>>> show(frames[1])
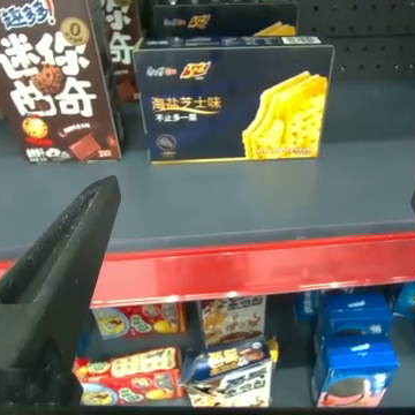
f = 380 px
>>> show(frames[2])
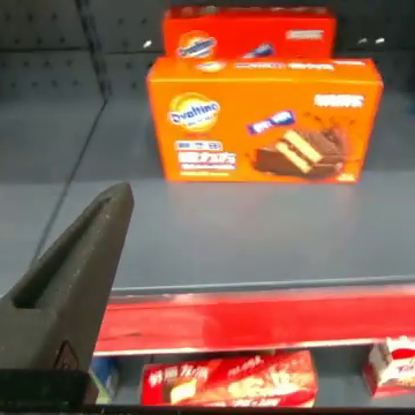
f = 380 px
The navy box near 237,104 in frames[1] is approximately 96 mm in width.
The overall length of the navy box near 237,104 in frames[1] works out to 149 mm.
